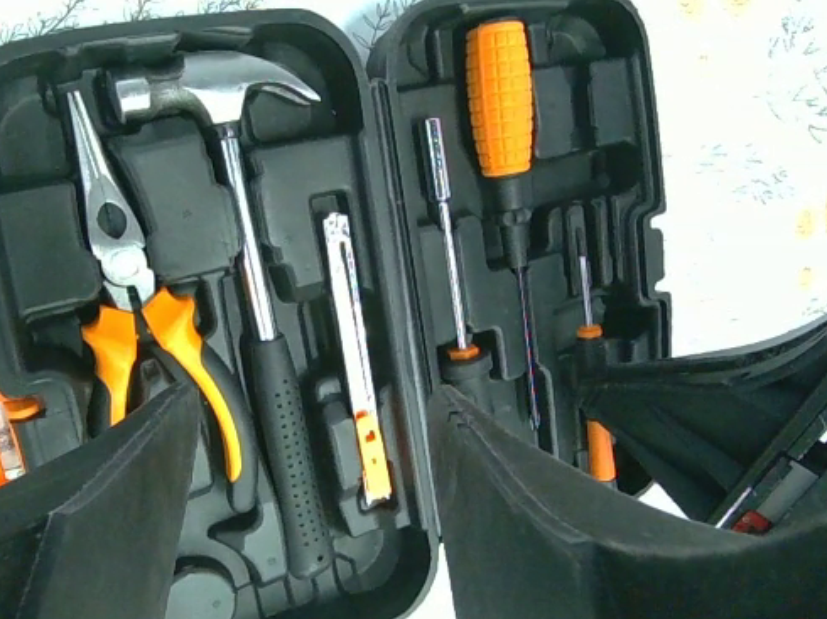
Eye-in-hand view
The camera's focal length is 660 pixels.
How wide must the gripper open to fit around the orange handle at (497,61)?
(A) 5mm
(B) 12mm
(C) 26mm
C
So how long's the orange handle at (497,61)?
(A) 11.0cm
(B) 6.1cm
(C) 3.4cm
B
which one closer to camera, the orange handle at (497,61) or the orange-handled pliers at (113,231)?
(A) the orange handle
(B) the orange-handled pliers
B
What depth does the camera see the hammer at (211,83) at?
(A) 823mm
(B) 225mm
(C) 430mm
B
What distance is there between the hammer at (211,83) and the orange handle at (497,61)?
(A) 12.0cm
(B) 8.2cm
A
